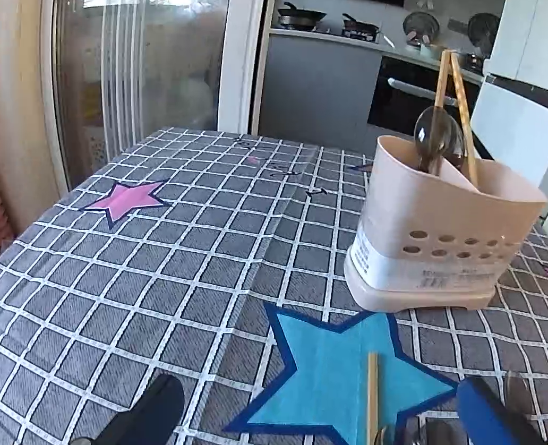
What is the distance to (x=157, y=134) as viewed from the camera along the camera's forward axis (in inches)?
24.32

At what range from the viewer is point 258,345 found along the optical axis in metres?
0.231

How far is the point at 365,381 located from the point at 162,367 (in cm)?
14.6

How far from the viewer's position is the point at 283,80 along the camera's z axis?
1953mm

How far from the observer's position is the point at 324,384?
20.4 centimetres

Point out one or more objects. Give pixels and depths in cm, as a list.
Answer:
- beige perforated plastic utensil holder (444, 237): 22.3 cm
- bench (113, 291): 26.5 cm

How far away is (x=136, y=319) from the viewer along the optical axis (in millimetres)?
241

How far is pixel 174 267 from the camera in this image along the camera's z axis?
296mm

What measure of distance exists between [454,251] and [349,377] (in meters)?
0.129

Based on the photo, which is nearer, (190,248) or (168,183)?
(190,248)

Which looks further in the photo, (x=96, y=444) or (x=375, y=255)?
(x=375, y=255)

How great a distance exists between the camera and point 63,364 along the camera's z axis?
0.198 meters

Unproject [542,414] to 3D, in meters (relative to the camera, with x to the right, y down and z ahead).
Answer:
(0.222, 0.150, 0.167)

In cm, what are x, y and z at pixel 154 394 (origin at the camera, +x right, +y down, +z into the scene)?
(-4.0, 5.2, 8.8)

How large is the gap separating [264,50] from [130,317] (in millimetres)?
551

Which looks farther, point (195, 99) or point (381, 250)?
point (195, 99)

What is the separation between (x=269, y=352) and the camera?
0.225 m

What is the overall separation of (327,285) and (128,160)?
1.309ft
